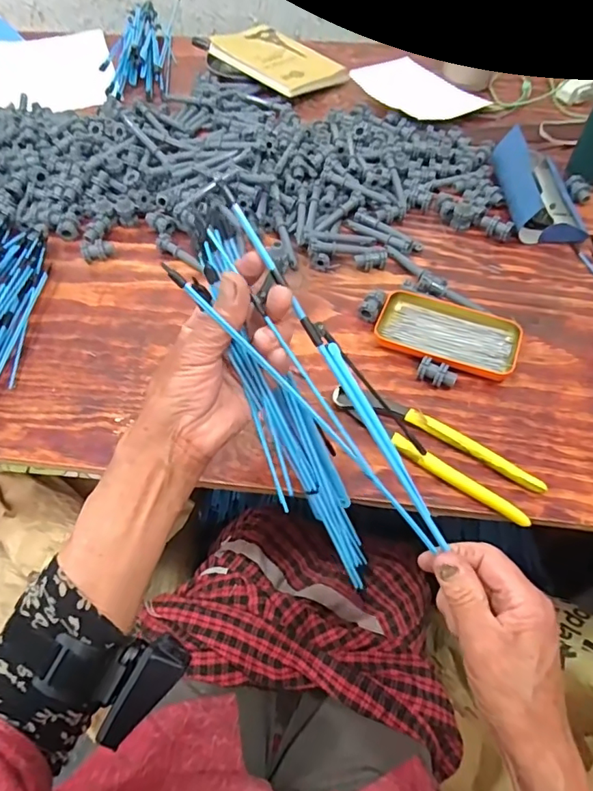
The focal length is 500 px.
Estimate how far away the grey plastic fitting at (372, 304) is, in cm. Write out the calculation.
Opposite edges: (380, 290), (364, 320)
Physical size ≈ 3.8 cm
Size in the image = √((380 - 364)² + (320 - 290)²) = 34 px
Distance = focal length × physical size / size in the image = 500 × 3.8 / 34 = 55.9 cm
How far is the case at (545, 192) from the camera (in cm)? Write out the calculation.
Opposite edges: (513, 126), (570, 244)
Physical size ≈ 17.0 cm
Size in the image = √((570 - 513)² + (244 - 126)²) = 131 px
Distance = focal length × physical size / size in the image = 500 × 17.0 / 131 = 64.9 cm
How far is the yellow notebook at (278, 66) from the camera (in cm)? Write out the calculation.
Opposite edges: (210, 38), (349, 78)
Physical size ≈ 25.0 cm
Size in the image = √((349 - 210)² + (78 - 38)²) = 145 px
Distance = focal length × physical size / size in the image = 500 × 25.0 / 145 = 86.2 cm
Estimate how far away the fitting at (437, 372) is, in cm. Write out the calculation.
Opposite edges: (418, 366), (456, 381)
Physical size ≈ 4.1 cm
Size in the image = √((456 - 418)² + (381 - 366)²) = 41 px
Distance = focal length × physical size / size in the image = 500 × 4.1 / 41 = 50.0 cm
